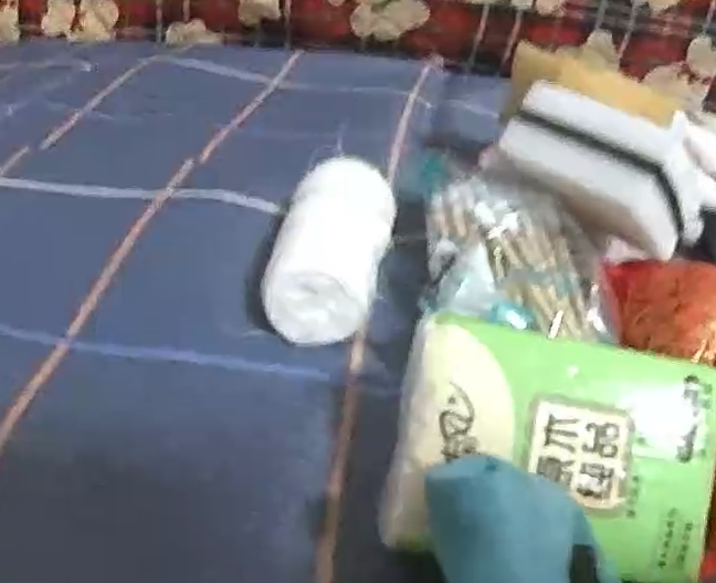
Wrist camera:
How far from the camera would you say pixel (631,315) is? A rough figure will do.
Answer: Estimated at 19 cm.
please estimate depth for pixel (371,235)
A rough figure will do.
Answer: It's about 21 cm away.
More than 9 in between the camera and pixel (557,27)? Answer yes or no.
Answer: Yes
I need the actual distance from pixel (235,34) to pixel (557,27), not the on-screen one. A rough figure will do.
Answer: roughly 24 cm
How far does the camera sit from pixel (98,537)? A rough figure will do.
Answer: Maybe 14 cm.
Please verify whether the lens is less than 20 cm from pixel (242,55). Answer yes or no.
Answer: No
